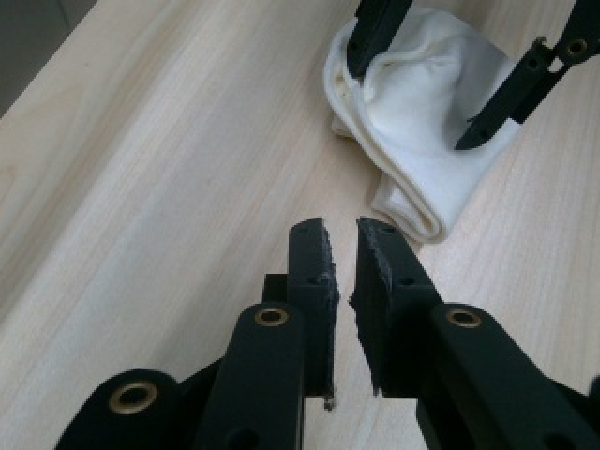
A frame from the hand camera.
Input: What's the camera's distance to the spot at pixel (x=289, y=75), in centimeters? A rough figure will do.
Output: 18 centimeters
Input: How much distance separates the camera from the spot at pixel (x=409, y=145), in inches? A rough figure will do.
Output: 6 inches
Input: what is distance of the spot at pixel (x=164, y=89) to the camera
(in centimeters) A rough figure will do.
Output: 17 centimeters
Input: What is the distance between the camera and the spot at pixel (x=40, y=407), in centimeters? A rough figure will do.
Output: 13 centimeters
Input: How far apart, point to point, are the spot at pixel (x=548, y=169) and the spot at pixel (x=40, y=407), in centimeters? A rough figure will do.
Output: 22 centimeters
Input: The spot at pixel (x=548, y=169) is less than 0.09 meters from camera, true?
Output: no
